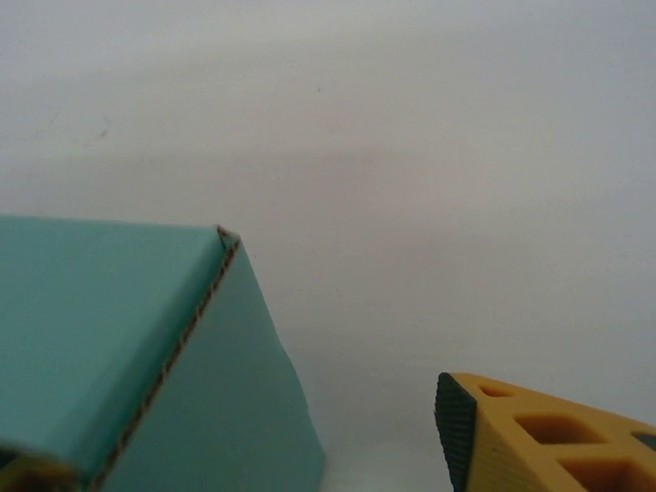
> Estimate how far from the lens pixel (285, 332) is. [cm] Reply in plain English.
It's 14.8 cm away.
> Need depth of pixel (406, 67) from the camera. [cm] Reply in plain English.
Maybe 18.0 cm.
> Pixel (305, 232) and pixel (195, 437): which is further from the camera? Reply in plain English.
The more distant is pixel (305, 232).
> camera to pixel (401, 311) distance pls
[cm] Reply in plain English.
Its depth is about 14.3 cm.
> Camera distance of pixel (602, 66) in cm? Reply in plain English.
The depth is 16.2 cm.
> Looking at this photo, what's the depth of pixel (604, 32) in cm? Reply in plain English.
Estimated at 16.8 cm.
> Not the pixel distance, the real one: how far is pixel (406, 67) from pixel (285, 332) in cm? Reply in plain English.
Around 12.8 cm.
